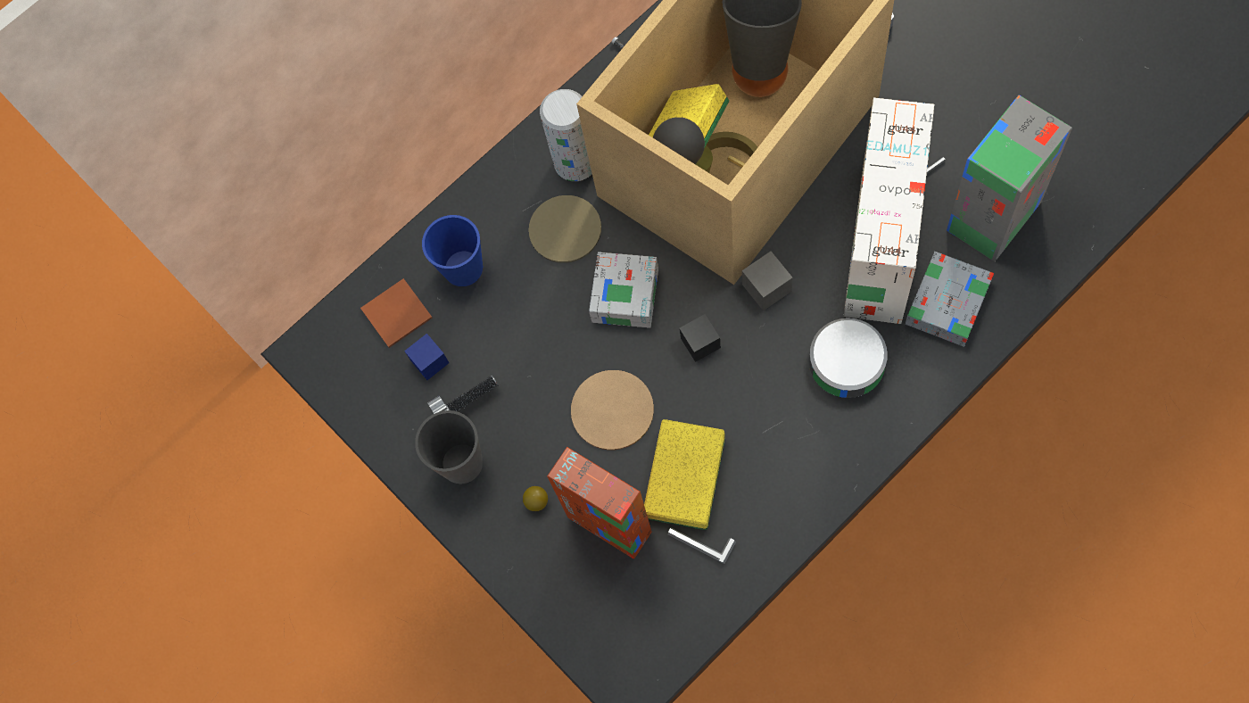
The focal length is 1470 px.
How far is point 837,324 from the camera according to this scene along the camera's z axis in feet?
5.37

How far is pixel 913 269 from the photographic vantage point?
4.994ft

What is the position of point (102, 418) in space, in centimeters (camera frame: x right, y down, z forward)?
(-84.6, 10.9, 237.9)

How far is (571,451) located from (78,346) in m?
1.29

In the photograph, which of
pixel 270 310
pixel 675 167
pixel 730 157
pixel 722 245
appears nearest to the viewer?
pixel 675 167

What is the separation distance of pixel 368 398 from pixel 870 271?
588 millimetres

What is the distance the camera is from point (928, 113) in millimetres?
1576

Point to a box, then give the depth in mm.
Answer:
(624, 289), 1671 mm

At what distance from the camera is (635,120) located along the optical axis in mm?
1682

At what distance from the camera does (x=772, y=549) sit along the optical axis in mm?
1591

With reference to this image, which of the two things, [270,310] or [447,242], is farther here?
[270,310]

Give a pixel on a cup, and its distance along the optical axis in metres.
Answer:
[450, 446], 1.652 metres

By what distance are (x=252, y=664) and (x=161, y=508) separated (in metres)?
0.30

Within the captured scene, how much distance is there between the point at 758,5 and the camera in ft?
5.55

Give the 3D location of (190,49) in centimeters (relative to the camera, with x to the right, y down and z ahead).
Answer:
(-51.2, -35.6, 173.4)

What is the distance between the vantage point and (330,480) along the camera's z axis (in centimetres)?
231.1

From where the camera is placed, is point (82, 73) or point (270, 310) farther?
point (270, 310)

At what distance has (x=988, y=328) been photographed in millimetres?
1657

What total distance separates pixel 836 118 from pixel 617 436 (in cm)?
43.5
